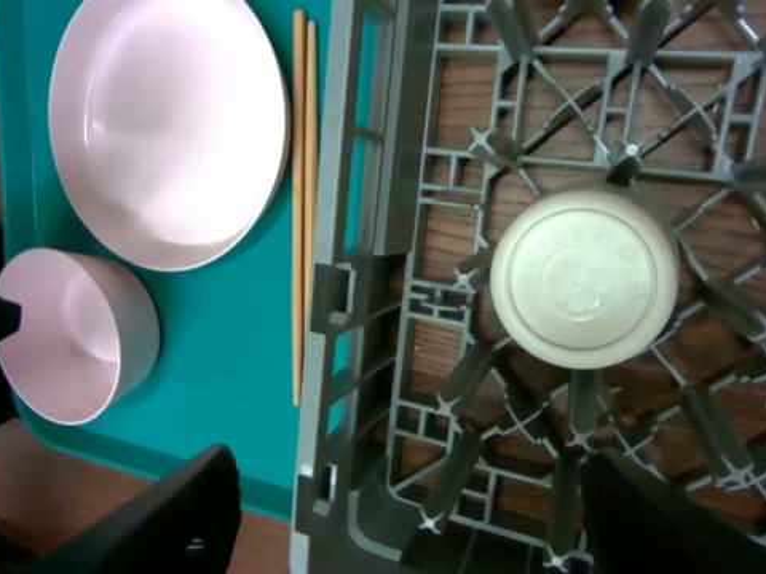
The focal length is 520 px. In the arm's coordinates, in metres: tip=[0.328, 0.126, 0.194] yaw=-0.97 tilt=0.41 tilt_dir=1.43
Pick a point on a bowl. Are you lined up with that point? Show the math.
Bowl: pixel (75, 357)
Going straight down, the gripper lands at: (523, 297)
Gap right in the picture ≈ -0.330 m
Gap up in the picture ≈ -0.068 m
Picture right, in the arm's axes = (cos(yaw), sin(yaw)) = (cos(-0.97), sin(-0.97)) = (0.565, -0.825)
Picture up, in the arm's axes = (-sin(yaw), cos(yaw)) = (0.825, 0.565)
Move = gap right × picture right + gap up × picture up = -0.330 × (0.565, -0.825) + (-0.068) × (0.825, 0.565) = (-0.243, 0.234) m
New position = tip + move = (0.328, 0.126) + (-0.243, 0.234) = (0.085, 0.360) m
Length of the move = √((-0.243)² + 0.234²) = 0.337 m
Lined up (within 0.02 m)? 0.337 ≥ 0.02, so no
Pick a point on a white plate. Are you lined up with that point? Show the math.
White plate: pixel (168, 94)
Going straight down, the gripper lands at: (523, 297)
Gap right in the picture ≈ -0.233 m
Gap up in the picture ≈ 0.120 m
Picture right, in the arm's axes = (cos(yaw), sin(yaw)) = (cos(-0.97), sin(-0.97)) = (0.565, -0.825)
Picture up, in the arm's axes = (-sin(yaw), cos(yaw)) = (0.825, 0.565)
Move = gap right × picture right + gap up × picture up = -0.233 × (0.565, -0.825) + 0.120 × (0.825, 0.565) = (-0.033, 0.260) m
New position = tip + move = (0.328, 0.126) + (-0.033, 0.260) = (0.295, 0.386) m
Length of the move = √((-0.033)² + 0.260²) = 0.262 m
Lined up (within 0.02 m)? 0.262 ≥ 0.02, so no
